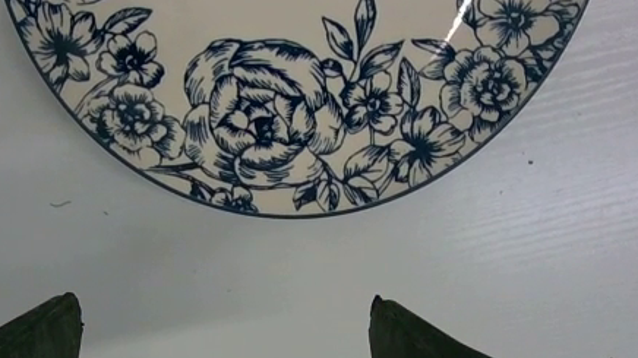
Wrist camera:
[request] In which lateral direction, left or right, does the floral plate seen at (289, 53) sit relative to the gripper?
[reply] That's right.
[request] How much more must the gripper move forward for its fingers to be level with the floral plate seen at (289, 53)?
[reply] The floral plate seen at (289, 53) is 12.1 centimetres ahead.
